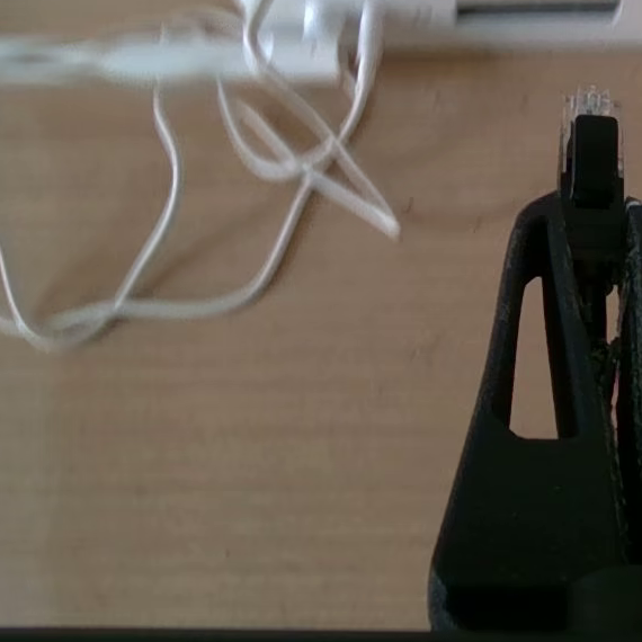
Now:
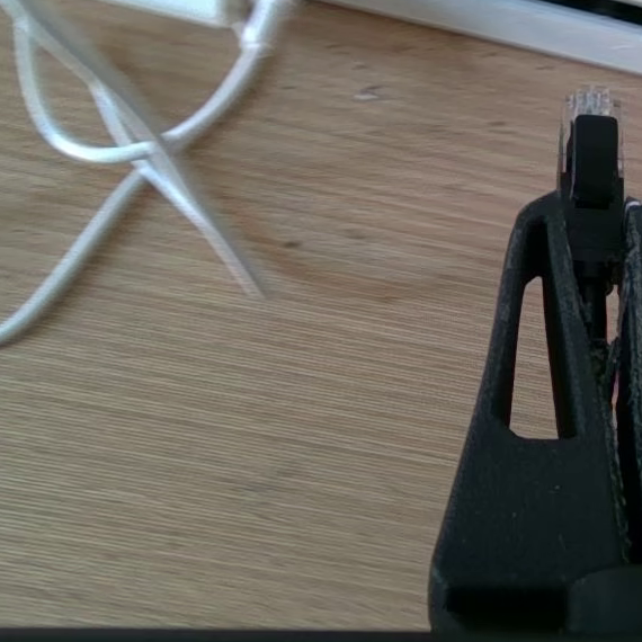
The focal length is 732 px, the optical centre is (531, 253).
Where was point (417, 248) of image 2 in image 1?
[489, 190]
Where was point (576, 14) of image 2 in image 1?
[559, 14]
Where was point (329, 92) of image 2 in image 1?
[412, 106]
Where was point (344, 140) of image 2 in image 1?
[428, 133]
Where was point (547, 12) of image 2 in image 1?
[540, 18]
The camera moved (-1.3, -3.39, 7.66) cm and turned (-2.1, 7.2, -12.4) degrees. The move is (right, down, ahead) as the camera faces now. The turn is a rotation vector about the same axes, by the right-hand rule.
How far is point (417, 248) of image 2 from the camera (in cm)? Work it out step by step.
In image 1: (489, 190)
Lens distortion: small
Without the rotation = (489, 190) rotated by (2.1, -7.2, 12.4) degrees = (414, 144)
Disparity in y = 144 − 248 = -104 px
Pixels from centre = 144 − 253 = -109 px
Depth = (focal length × move down − pixels from centre × move ahead) ÷ disparity = (732 × (-3.39) − (-109) × 7.66) ÷ (-104) = (-2481.48 − (-834.94)) ÷ (-104) = -1646.54 ÷ (-104) = 15.8 cm
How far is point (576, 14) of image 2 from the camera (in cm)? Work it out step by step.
In image 1: (559, 14)
Lens distortion: small
Without the rotation = (559, 14) rotated by (2.1, -7.2, 12.4) degrees = (522, -14)
Disparity in x = 522 − 576 = -54 px
Pixels from centre = 522 − 531 = -9 px
Depth = (focal length × move right − pixels from centre × move ahead) ÷ disparity = (732 × (-1.3) − (-9) × 7.66) ÷ (-54) = (-951.6 − (-68.94)) ÷ (-54) = -882.66 ÷ (-54) = 16.3 cm
